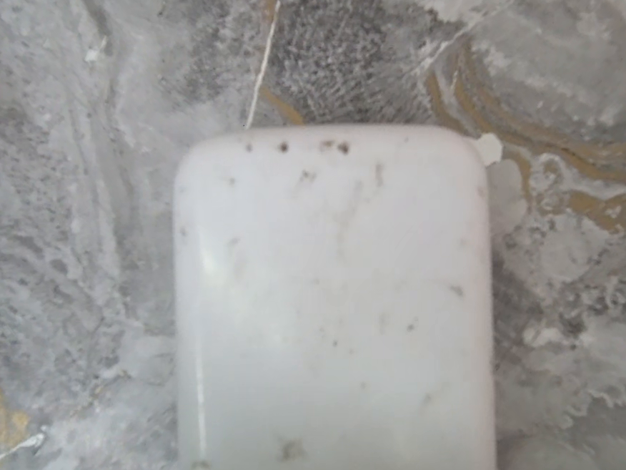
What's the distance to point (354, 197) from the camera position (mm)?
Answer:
Roughly 76 millimeters
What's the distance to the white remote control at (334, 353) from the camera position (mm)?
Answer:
Roughly 74 millimeters
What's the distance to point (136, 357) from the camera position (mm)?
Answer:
Roughly 106 millimeters
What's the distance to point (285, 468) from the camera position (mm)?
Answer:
Roughly 73 millimeters
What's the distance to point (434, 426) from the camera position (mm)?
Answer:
Roughly 72 millimeters
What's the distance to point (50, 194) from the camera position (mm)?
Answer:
Roughly 112 millimeters
